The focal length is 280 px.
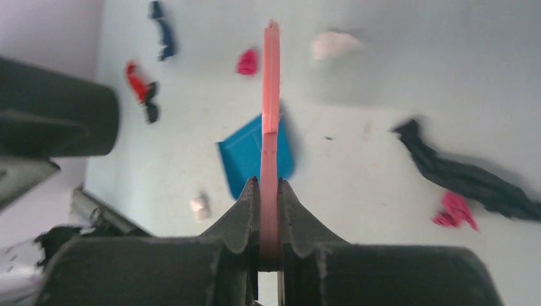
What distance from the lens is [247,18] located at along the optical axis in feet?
1.40

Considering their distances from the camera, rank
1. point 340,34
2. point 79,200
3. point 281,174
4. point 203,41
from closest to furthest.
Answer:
1. point 340,34
2. point 281,174
3. point 203,41
4. point 79,200

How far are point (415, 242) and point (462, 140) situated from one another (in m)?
0.11

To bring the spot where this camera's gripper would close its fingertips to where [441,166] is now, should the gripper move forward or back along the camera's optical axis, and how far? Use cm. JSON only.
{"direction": "forward", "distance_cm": 10.6}

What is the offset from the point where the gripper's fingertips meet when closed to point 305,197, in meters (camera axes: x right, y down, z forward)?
(0.044, 0.040, 0.207)

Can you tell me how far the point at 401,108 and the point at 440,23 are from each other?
9.0cm

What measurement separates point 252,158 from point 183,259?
0.38m

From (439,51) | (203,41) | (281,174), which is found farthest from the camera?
(203,41)

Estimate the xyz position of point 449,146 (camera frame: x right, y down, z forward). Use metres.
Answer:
(0.170, -0.006, 0.263)

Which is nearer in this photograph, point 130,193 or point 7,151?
point 7,151

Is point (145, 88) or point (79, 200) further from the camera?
point (79, 200)

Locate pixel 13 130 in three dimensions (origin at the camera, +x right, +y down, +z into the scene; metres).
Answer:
(-0.267, -0.023, 0.280)

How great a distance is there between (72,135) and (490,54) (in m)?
0.42

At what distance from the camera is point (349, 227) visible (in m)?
0.32

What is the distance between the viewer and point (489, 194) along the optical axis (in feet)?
0.77

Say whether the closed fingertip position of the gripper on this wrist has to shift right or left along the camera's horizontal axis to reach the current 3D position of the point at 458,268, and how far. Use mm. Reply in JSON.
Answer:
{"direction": "right", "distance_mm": 24}

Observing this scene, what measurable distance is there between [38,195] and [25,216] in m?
0.06

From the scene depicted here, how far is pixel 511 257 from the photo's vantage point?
9.20 inches

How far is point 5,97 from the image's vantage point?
493mm

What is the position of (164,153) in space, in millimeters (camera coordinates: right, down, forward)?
(-218, 0, 552)

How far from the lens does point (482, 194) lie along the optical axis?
0.24 metres

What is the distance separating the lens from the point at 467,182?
244 mm

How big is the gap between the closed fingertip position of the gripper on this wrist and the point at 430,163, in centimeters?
18.9

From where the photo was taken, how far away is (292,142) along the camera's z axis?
0.37 metres

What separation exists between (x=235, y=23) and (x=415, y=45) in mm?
279

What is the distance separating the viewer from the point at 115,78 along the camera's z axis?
695 millimetres

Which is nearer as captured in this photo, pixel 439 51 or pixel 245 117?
pixel 439 51
